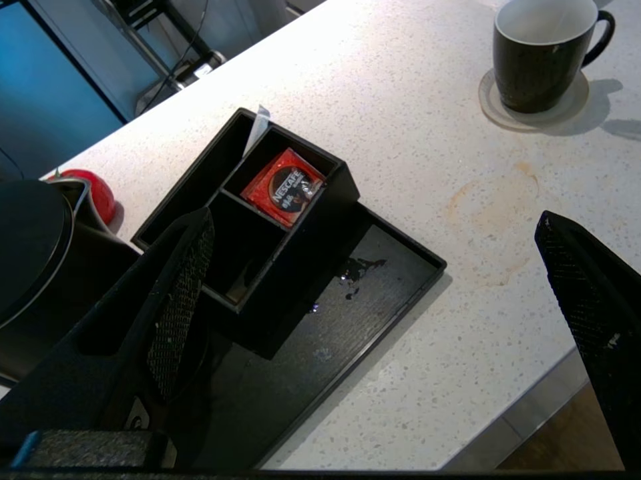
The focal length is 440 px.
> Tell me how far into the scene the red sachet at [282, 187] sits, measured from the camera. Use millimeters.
419 mm
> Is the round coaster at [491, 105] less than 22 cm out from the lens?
Nope
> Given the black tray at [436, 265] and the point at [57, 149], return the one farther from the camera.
The point at [57, 149]
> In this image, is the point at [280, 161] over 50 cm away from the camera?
Nope
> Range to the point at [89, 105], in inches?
63.9 in
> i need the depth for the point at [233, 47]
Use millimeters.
1756 mm
